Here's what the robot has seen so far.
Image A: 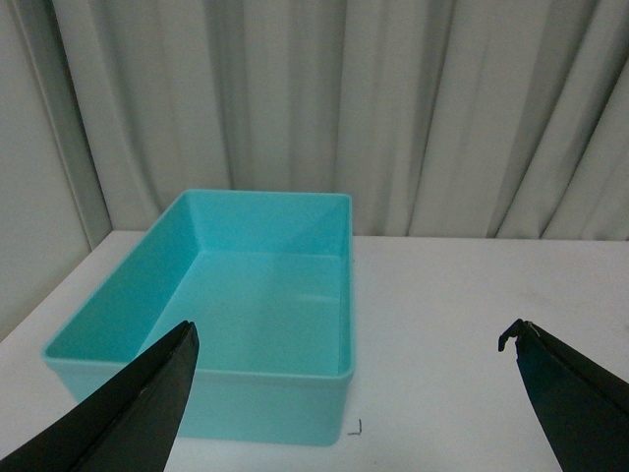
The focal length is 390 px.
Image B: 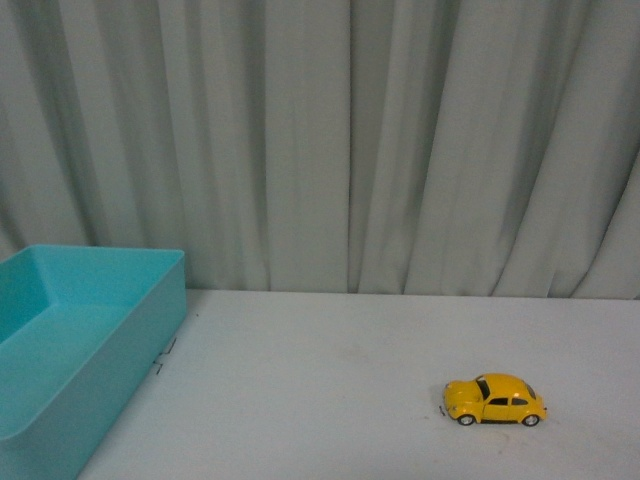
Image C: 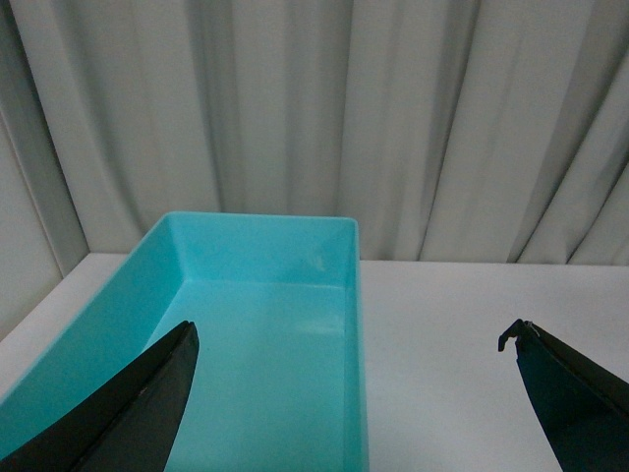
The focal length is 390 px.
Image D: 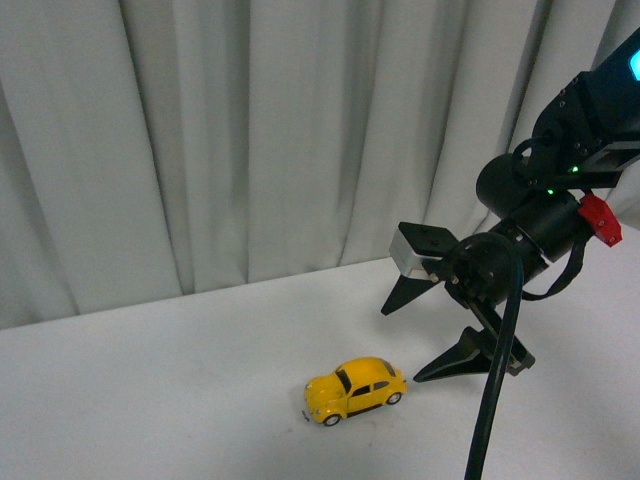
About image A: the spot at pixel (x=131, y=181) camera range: 55.0 centimetres
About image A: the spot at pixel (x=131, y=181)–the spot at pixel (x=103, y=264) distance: 13.5 centimetres
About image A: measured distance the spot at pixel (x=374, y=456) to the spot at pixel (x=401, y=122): 38.3 centimetres
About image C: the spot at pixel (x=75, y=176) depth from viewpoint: 52.2 centimetres
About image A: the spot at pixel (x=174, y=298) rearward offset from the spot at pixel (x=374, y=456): 16.6 centimetres
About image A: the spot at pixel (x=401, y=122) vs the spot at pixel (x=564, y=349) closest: the spot at pixel (x=564, y=349)
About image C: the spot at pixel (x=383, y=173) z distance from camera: 50.2 centimetres
